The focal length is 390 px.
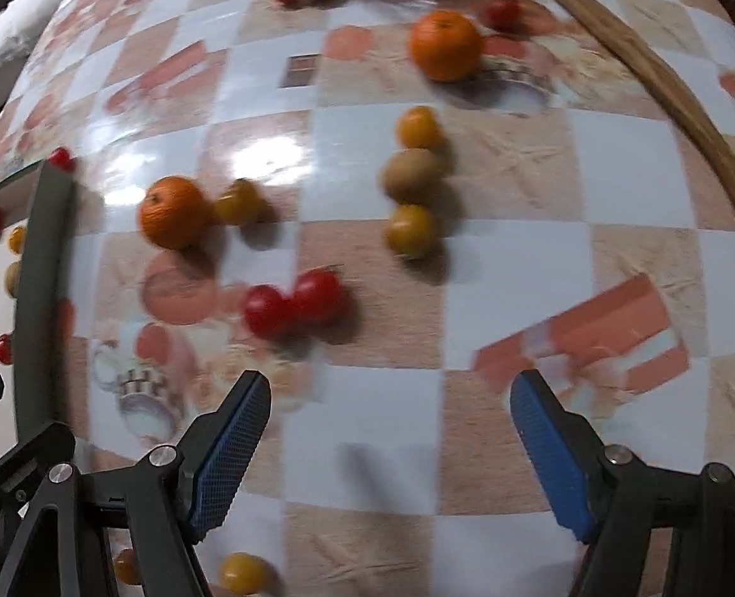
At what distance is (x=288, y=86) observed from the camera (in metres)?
0.190

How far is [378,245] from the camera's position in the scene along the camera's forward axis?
166mm

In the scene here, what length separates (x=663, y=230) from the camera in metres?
0.143

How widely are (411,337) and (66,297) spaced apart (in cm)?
21.7

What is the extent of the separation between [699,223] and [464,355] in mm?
140

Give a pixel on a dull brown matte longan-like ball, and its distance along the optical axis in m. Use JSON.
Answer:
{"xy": [413, 175], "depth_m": 0.145}

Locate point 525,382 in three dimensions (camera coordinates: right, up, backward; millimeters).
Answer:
(45, -25, -104)

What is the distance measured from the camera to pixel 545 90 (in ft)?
0.540

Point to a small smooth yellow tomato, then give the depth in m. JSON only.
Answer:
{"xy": [239, 202], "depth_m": 0.161}

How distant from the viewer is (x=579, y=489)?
65 mm

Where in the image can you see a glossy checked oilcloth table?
(374, 173)

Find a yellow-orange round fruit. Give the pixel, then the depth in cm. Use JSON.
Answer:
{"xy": [420, 127], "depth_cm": 15.3}

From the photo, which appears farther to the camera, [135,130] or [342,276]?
[135,130]

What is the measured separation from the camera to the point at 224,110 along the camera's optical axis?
19.6cm

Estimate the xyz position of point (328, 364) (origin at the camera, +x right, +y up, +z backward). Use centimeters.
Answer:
(-1.7, -2.8, -16.2)

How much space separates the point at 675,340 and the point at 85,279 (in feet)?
1.051

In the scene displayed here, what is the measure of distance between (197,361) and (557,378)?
0.161 meters

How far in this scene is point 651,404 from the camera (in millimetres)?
133

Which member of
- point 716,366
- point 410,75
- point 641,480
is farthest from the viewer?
point 410,75

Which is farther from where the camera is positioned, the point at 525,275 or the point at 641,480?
the point at 525,275

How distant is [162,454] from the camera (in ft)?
0.245
